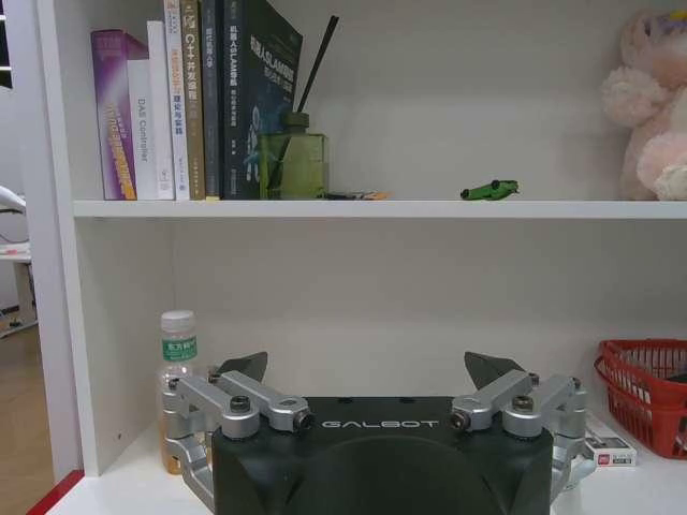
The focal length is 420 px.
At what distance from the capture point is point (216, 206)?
0.472 meters

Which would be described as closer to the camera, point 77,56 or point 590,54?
point 77,56

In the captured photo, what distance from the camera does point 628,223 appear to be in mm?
688

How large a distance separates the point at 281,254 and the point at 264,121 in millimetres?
232

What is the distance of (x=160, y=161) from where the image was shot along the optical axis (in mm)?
524

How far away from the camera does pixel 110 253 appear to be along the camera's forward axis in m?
0.556

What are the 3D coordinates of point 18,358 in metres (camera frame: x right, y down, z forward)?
(-2.306, 0.676, 2.954)

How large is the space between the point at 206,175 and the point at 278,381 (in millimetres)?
402

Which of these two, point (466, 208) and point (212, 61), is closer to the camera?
point (466, 208)

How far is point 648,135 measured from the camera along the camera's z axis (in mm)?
567

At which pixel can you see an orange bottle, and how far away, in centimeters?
(179, 349), 53.0 centimeters

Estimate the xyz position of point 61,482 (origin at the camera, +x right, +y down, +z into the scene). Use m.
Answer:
(-0.508, 0.393, 0.750)

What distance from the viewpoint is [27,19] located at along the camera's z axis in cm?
69.2

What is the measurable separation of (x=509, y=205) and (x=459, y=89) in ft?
1.005

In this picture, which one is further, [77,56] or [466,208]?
[77,56]

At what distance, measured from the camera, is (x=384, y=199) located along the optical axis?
57.9 cm

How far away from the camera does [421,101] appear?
2.223 feet

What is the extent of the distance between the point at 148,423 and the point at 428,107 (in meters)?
0.669
